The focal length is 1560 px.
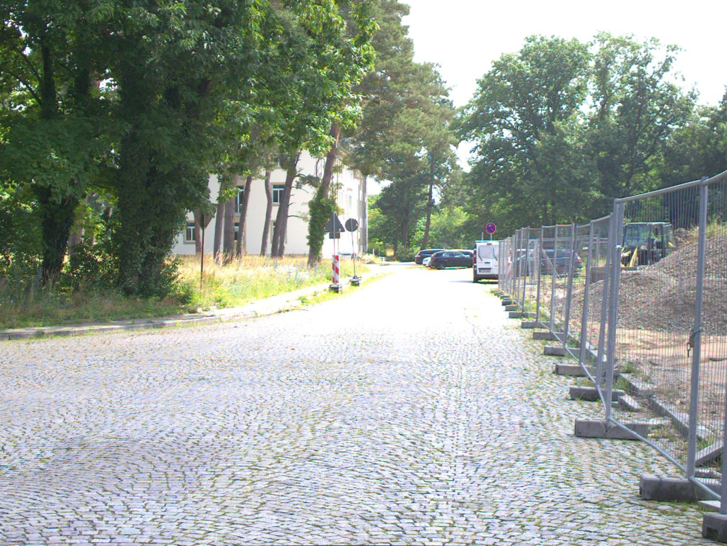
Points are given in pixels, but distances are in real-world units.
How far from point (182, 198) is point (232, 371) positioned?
705 inches

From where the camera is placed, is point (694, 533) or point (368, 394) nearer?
point (694, 533)

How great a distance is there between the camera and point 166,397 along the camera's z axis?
51.2 feet

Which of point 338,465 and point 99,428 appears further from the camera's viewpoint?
point 99,428

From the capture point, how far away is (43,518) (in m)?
8.44

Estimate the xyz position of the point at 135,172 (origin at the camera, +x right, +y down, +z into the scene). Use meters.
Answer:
(-5.41, -2.36, 36.75)

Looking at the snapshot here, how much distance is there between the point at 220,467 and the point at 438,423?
352 cm

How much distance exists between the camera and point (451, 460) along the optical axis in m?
11.3

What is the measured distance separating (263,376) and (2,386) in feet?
9.88

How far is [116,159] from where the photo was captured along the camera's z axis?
39985 mm

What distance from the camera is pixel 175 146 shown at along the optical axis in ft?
114

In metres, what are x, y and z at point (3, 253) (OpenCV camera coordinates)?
(-8.11, -0.44, 34.92)

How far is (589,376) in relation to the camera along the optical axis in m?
19.8

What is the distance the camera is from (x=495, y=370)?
1988 cm

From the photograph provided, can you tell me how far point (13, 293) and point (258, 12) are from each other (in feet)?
25.5

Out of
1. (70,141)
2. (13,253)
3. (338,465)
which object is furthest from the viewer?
(13,253)

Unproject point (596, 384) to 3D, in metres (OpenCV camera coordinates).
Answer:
(2.48, 1.18, 16.60)

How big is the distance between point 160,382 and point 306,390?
200 centimetres

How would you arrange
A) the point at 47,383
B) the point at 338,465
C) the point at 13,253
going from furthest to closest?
the point at 13,253 → the point at 47,383 → the point at 338,465

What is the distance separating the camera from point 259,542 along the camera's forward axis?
26.1 feet

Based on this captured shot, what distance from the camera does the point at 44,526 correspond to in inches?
325

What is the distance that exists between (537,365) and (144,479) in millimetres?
10955

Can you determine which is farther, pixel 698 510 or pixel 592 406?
pixel 592 406
